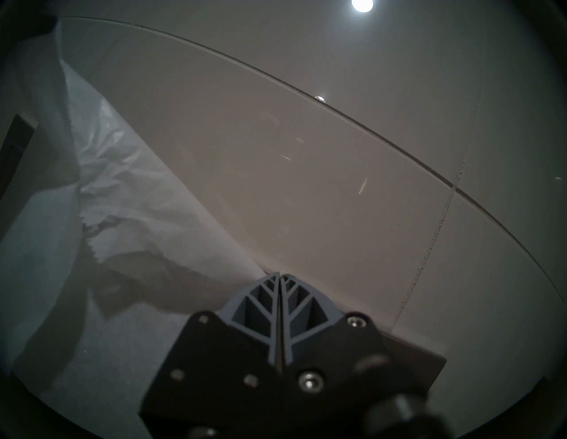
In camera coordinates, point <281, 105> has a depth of 14.4 cm.
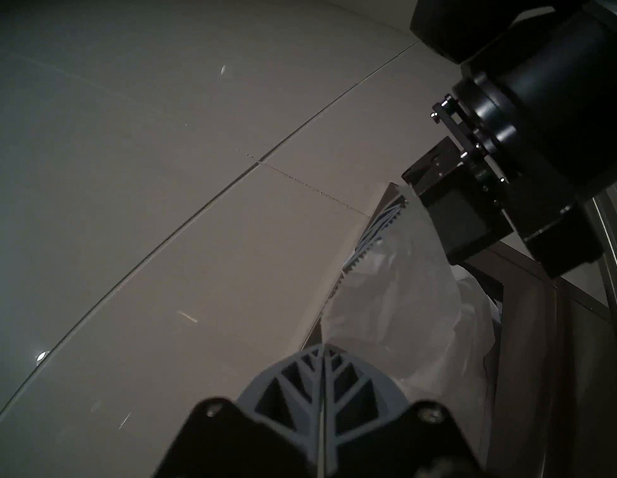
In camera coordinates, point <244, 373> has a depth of 16.9 cm.
